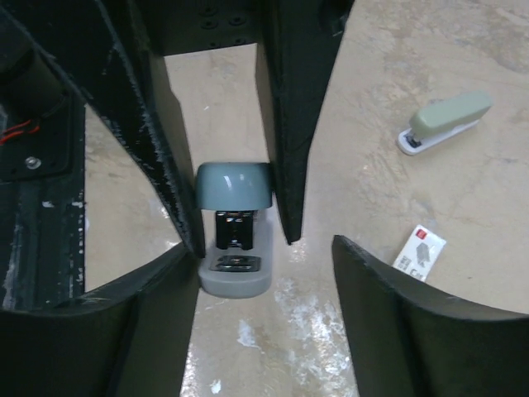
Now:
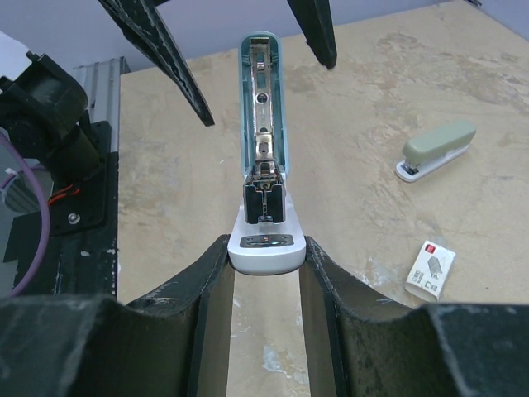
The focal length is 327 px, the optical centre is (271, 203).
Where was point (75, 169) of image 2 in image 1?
[32, 102]
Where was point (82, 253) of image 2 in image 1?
[44, 204]
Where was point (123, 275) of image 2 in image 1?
[92, 233]
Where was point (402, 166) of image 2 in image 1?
[405, 137]
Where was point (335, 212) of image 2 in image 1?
[327, 182]
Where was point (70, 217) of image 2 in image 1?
[29, 160]
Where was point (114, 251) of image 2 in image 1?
[81, 205]
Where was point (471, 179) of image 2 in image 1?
[474, 159]
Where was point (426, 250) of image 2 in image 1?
[417, 235]
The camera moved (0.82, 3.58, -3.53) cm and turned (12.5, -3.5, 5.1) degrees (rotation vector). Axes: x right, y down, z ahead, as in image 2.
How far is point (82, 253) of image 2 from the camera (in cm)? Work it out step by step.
Match in image 1: (44, 204)
Lens distortion: small
Without the rotation = (44, 204) rotated by (-12.5, 3.5, -5.1) degrees = (70, 294)
Shift in y = 294 - 253 = 41 px
Pixels from centre = 294 - 203 = 91 px
Depth = (focal length * move down - pixels from centre * move ahead) / shift = (327 * 3.58 - 91 * (-3.53)) / 41 = (1170.66 - (-321.23)) / 41 = 1491.89 / 41 = 36.4 cm
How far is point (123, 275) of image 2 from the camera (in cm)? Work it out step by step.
Match in image 1: (92, 233)
Lens distortion: small
Without the rotation = (92, 233) rotated by (-12.5, 3.5, -5.1) degrees = (116, 321)
Shift in y = 321 - 275 = 46 px
Pixels from centre = 321 - 203 = 118 px
Depth = (focal length * move down - pixels from centre * move ahead) / shift = (327 * 3.58 - 118 * (-3.53)) / 46 = (1170.66 - (-416.54)) / 46 = 1587.2 / 46 = 34.5 cm
